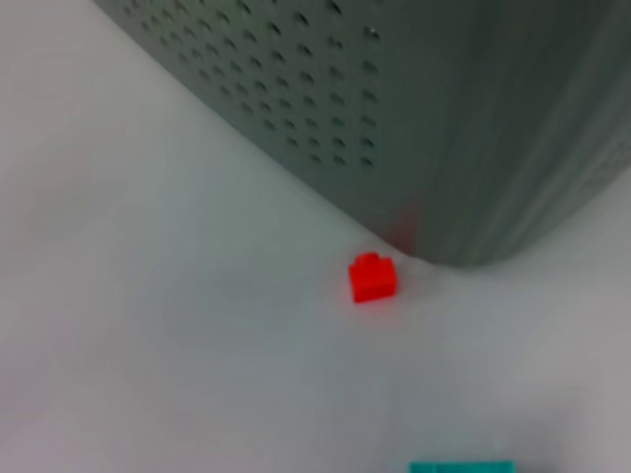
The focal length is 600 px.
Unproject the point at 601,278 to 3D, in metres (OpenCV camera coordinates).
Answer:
(0.104, 0.015, 0.224)

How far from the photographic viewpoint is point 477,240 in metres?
0.189

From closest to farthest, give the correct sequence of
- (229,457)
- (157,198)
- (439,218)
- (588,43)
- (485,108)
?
1. (588,43)
2. (485,108)
3. (439,218)
4. (229,457)
5. (157,198)

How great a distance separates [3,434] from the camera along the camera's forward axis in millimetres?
215

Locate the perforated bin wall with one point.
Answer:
(414, 109)

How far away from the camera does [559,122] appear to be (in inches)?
4.81

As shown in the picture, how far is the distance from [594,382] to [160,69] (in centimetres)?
22.1

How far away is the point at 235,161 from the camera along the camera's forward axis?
0.833ft

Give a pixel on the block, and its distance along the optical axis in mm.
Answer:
[374, 277], 211 mm

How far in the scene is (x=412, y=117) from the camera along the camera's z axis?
135 millimetres

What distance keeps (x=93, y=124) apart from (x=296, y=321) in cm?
12.8

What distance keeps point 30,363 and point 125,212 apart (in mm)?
68

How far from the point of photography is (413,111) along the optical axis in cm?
13.3

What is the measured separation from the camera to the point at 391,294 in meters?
0.223

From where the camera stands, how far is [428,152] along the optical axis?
14.3 cm

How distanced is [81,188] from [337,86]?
14.9 cm

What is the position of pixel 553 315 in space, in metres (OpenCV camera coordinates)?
(0.085, 0.028, 0.220)

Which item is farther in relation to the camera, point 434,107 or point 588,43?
point 434,107

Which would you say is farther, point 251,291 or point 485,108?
point 251,291
